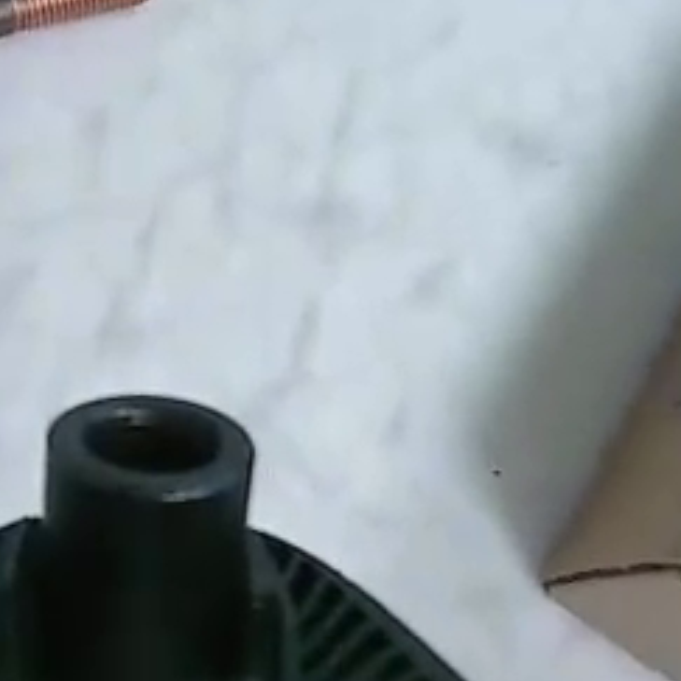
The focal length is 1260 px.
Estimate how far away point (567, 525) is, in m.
0.24
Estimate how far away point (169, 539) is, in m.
0.12
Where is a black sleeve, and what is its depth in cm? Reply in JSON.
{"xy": [147, 525], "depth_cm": 11.4}
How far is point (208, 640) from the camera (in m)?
0.12
